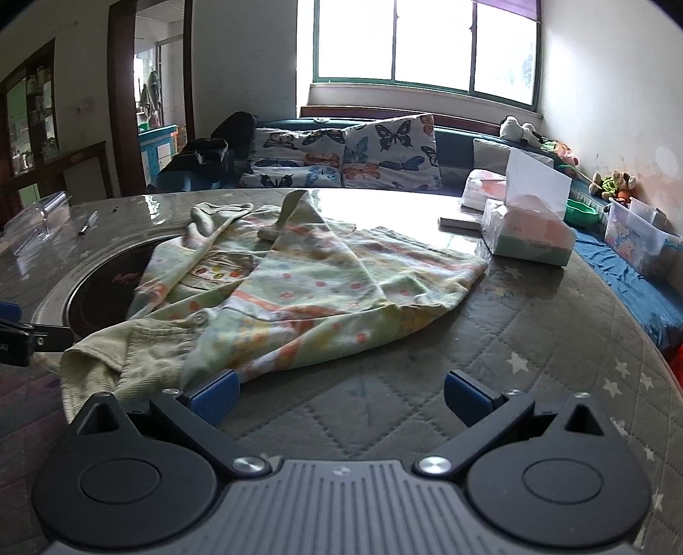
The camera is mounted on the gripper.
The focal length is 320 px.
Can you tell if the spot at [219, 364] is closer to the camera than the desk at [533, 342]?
Yes
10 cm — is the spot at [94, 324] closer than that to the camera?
No
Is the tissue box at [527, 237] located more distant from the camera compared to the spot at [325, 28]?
No
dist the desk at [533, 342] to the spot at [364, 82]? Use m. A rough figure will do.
2.71 m
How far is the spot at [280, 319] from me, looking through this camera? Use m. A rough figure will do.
0.24 m
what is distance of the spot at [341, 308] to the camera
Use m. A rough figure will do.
0.25 m
